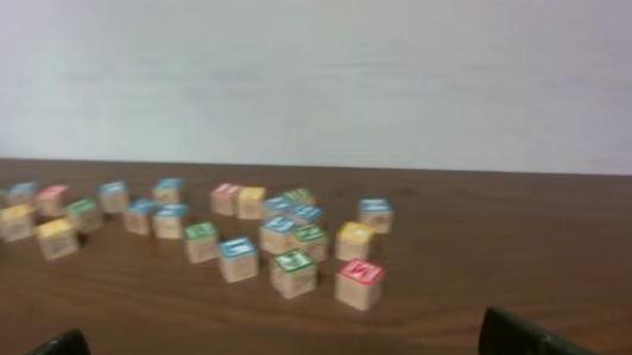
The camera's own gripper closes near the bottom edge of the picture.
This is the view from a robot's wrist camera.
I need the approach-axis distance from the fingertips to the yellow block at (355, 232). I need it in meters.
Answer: 0.285 m.
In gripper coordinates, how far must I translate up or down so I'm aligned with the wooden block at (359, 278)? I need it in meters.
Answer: 0.122 m down.
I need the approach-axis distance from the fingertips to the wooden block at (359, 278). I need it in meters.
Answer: 0.211 m.
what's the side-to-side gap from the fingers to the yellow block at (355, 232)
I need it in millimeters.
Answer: 85 mm to the right.
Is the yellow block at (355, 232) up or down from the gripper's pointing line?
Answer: Down.
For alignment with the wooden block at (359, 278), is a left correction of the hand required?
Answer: No.
